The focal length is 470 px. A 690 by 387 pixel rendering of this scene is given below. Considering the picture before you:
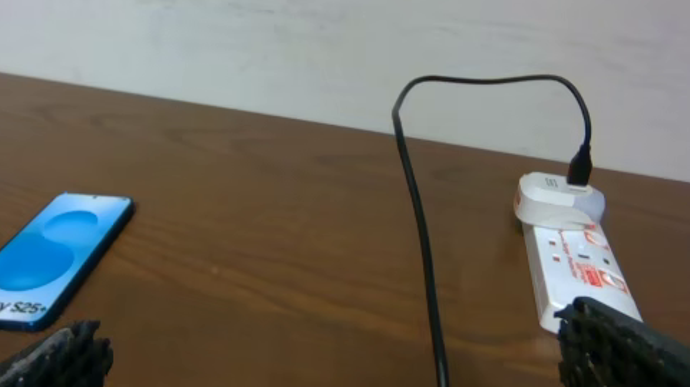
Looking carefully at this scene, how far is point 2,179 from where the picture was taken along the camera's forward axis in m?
0.44

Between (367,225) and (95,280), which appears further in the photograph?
(367,225)

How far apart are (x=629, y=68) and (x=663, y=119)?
76mm

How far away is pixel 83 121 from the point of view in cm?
57.9

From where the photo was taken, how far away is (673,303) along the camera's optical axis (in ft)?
1.26

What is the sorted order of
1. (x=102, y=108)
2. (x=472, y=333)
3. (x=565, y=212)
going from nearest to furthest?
(x=472, y=333), (x=565, y=212), (x=102, y=108)

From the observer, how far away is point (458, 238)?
433 mm

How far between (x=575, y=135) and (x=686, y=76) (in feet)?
0.40

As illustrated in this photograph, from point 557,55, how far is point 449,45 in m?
0.12

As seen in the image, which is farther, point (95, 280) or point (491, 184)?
point (491, 184)

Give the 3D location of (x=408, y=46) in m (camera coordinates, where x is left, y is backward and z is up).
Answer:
(-0.076, -0.566, 0.178)

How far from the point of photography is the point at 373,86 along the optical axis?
0.60 m

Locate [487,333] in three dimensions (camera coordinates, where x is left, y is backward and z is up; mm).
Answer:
(-99, -336, -98)

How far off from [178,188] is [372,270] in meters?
0.22

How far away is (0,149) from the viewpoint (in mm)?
494

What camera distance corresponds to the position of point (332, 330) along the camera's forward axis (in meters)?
0.32

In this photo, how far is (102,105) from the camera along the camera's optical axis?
0.62 metres

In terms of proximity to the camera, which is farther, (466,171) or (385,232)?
(466,171)

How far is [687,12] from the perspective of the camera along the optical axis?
504 mm

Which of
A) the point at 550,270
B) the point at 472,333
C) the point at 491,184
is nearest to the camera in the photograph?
the point at 472,333

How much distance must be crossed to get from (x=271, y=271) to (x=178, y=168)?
0.649 feet

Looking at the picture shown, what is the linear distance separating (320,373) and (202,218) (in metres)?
0.20

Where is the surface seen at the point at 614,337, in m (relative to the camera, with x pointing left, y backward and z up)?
(-0.047, -0.084, -0.025)
